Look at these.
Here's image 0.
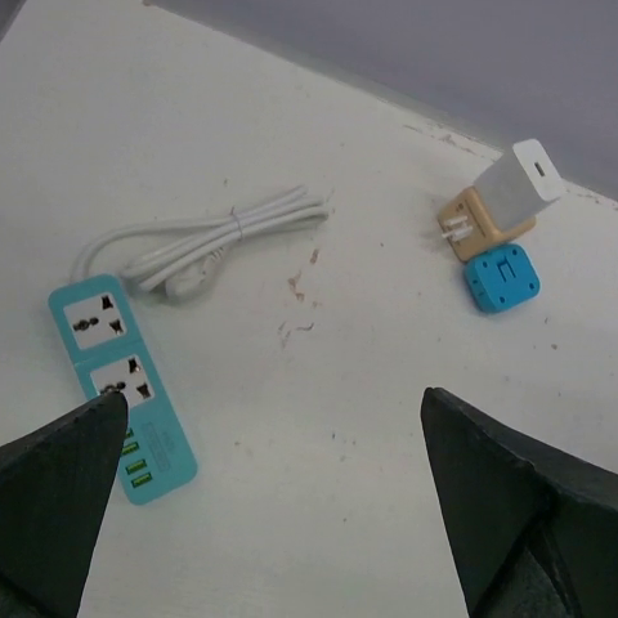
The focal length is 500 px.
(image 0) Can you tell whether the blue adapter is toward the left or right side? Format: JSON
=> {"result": "right"}
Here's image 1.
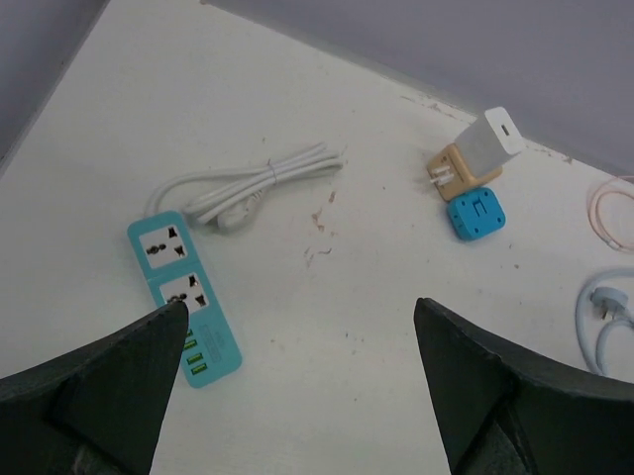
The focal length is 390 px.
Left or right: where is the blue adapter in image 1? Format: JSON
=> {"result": "right"}
